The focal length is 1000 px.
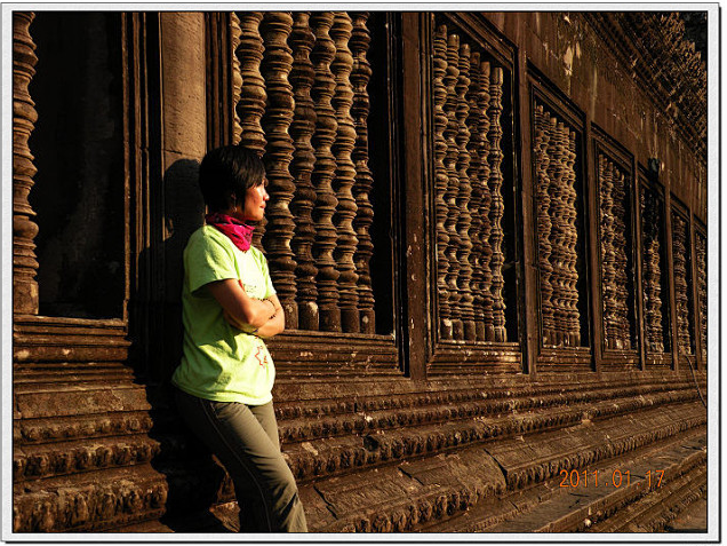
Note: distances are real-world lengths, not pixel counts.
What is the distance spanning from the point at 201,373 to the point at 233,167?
0.71m

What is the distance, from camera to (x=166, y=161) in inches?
141

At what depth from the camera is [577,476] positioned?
664cm

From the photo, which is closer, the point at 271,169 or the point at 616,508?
the point at 271,169

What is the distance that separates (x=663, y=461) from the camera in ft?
27.3

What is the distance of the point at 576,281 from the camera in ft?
31.7

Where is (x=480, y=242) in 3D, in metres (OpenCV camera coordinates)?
(0.83, -0.22, 7.13)

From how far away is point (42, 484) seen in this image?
2.87 metres

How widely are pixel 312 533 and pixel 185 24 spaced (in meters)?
1.91

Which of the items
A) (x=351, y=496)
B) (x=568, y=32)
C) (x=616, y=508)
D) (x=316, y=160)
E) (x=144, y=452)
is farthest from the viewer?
(x=568, y=32)

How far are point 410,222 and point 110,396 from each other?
258 centimetres

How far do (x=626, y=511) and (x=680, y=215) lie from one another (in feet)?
31.0

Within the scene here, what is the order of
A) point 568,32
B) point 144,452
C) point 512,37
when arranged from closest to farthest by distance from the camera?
point 144,452 < point 512,37 < point 568,32

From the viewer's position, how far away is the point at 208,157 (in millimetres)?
3462

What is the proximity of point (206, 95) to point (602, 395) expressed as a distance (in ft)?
19.5

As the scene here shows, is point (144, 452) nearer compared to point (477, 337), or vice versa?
point (144, 452)

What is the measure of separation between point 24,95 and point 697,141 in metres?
14.4

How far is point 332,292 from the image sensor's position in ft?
16.1

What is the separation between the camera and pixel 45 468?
2876 mm

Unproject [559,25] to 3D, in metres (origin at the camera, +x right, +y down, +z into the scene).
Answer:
(1.70, -2.15, 8.72)

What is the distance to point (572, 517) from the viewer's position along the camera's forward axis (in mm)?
5499

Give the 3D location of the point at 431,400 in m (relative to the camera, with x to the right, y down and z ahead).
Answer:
(0.37, 0.69, 5.42)
